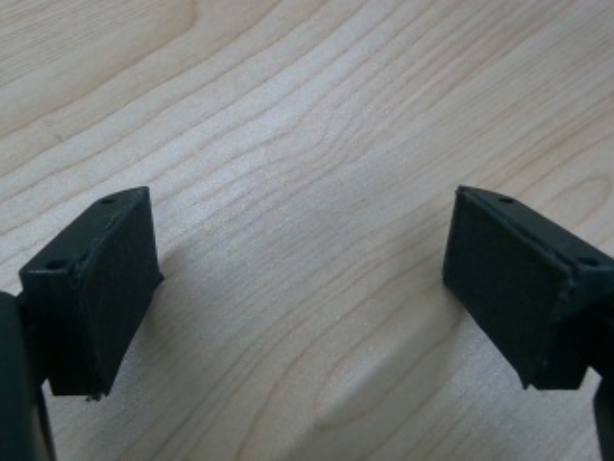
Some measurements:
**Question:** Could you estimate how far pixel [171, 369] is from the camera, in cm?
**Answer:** About 9.2 cm.

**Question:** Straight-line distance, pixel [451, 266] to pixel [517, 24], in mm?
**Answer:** About 100 mm.

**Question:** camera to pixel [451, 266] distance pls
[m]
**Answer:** About 0.102 m.

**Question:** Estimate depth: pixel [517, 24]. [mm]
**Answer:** About 148 mm.

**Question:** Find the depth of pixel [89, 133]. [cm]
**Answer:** About 11.5 cm.

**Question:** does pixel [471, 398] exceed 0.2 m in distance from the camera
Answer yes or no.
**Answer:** No.

